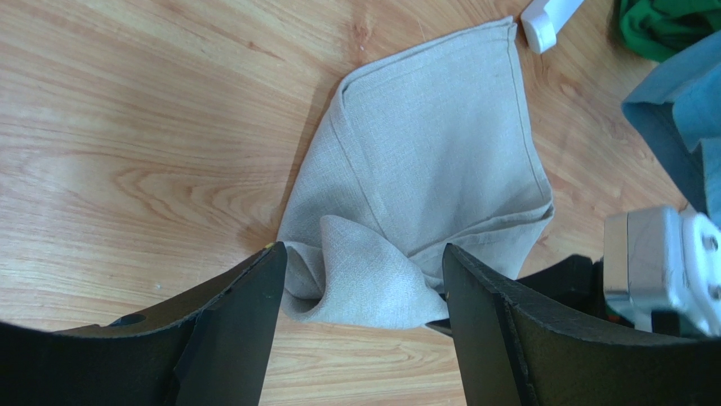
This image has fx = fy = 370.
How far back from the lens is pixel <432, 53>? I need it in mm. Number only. 260
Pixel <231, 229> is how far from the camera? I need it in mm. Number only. 197
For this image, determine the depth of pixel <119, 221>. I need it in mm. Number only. 167
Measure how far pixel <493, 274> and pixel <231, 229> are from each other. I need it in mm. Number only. 141
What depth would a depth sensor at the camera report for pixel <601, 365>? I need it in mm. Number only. 50
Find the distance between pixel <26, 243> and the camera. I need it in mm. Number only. 150
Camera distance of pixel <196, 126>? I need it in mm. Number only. 180
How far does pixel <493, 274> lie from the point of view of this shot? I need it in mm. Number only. 110
